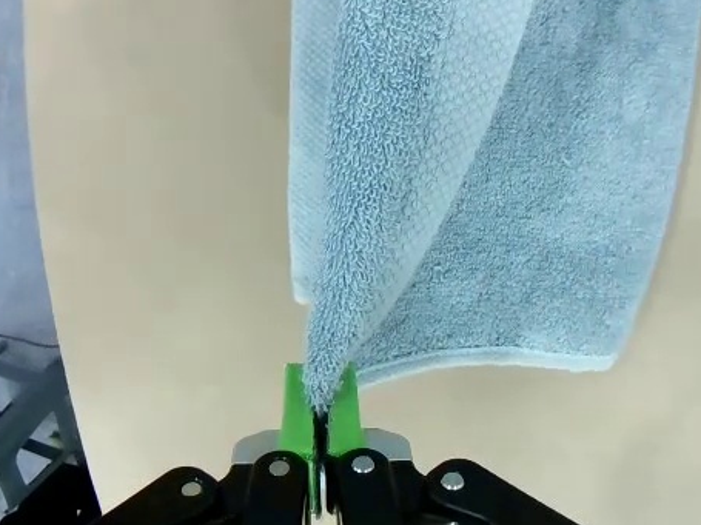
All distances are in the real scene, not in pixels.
Between pixel (213,459) and pixel (677,514), the distance is 0.281 m.
Pixel (213,459) is at a depth of 0.302 m.
The depth of pixel (558,17) is 0.166 m.
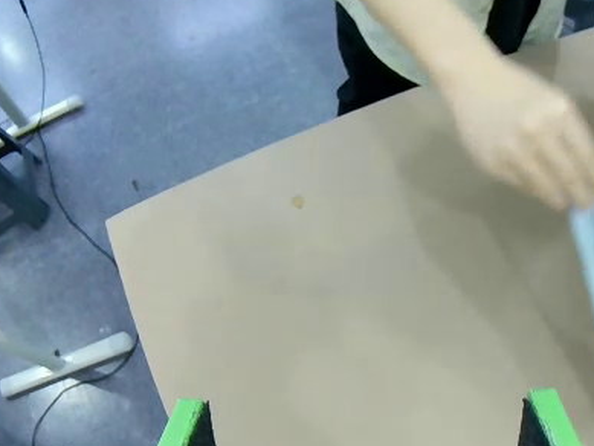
Between pixel (442,306) and pixel (564,144), the distance is 0.306 m.
Pixel (503,286) is at a depth of 0.656 m.
The depth of pixel (119,294) is 1.716 m.
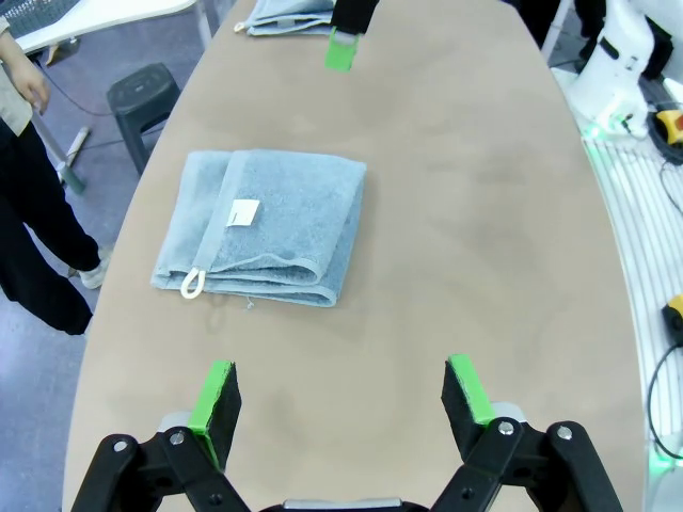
Between pixel (342,45) and pixel (604,165), the distance is 0.642 m.
Pixel (195,376) is at a depth of 0.332 m.
The depth of pixel (464,104) is 0.494 m.
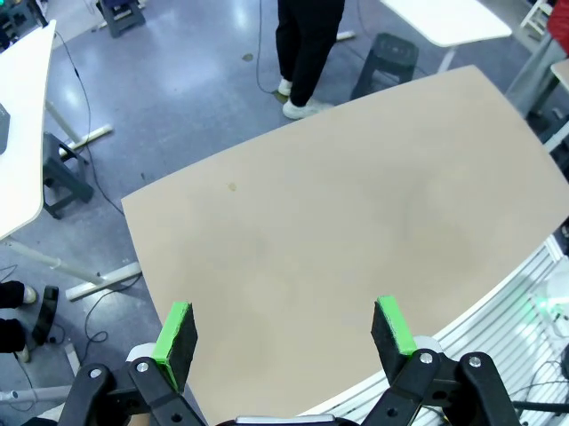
Between pixel (222,77) and pixel (294,91), the distance is 0.647 m.
Pixel (294,91) is at a depth of 1.694 m.
The depth of pixel (219,352) is 0.591 m.
